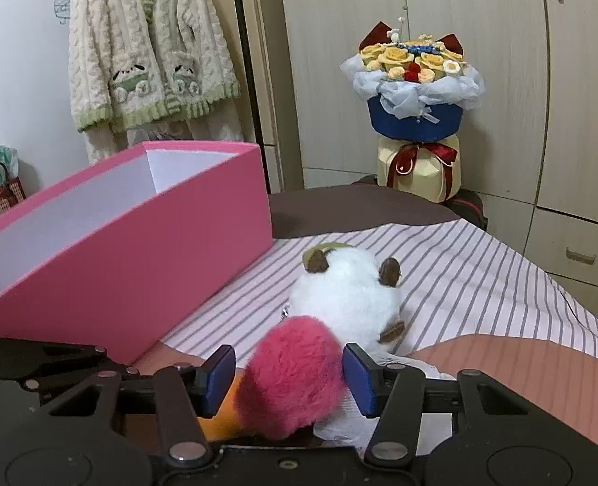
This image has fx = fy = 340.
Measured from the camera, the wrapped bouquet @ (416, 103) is 0.549m away.
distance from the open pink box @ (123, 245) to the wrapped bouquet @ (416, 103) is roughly 0.535m
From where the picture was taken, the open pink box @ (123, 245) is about 0.208m away.
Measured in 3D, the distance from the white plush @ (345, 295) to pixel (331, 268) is 0.020m.
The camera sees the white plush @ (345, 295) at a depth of 0.188m.
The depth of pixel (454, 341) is 0.224m.
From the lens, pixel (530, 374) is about 0.189m away.
